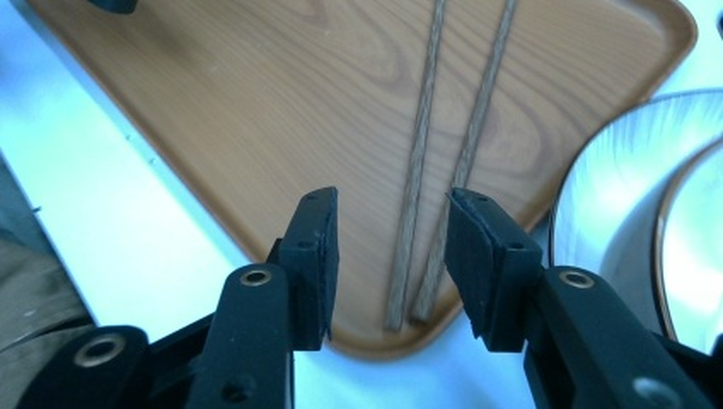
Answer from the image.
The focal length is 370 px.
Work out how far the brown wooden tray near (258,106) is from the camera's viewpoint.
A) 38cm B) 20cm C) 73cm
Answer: B
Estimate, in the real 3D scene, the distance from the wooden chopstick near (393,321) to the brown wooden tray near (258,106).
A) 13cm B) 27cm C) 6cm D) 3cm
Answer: A
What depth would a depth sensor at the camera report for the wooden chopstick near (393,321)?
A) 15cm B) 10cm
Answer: A
